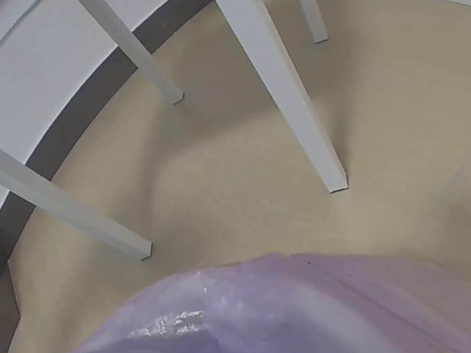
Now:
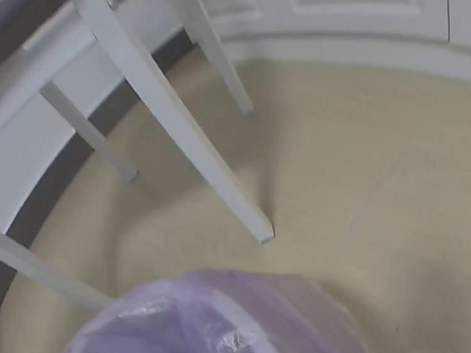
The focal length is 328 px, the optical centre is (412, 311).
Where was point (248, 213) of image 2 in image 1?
[325, 157]
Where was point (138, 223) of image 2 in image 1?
[181, 153]
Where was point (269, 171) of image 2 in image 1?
[345, 109]
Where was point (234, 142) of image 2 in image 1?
[303, 71]
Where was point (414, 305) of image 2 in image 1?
out of view
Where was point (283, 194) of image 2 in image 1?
[362, 138]
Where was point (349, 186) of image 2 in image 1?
[444, 141]
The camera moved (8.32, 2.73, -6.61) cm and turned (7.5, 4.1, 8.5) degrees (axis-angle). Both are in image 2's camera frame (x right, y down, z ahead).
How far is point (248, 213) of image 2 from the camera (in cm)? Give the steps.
In image 1: (325, 157)
Lens distortion: too large to triangulate
Depth: about 41.7 cm
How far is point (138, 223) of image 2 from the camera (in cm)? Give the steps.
In image 1: (181, 153)
Lens distortion: too large to triangulate
Depth: about 54.1 cm
